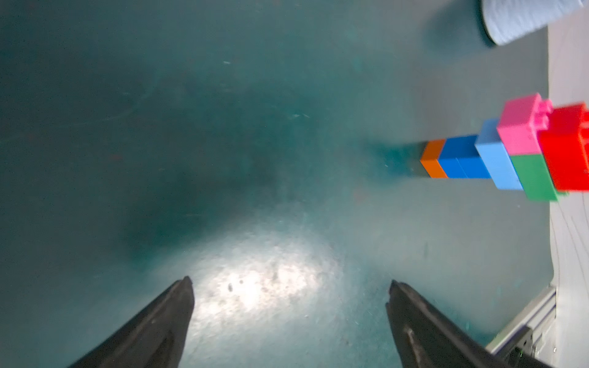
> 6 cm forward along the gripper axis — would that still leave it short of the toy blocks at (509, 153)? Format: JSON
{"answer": true}
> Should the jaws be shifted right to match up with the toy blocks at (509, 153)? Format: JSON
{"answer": true}
